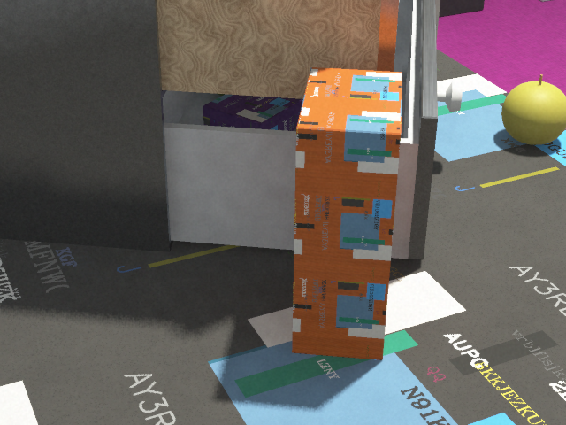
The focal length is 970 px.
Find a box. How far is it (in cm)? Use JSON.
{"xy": [345, 211], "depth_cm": 60.8}
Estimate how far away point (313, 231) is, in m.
0.618
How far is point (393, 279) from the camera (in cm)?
75.0
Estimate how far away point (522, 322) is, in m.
0.704
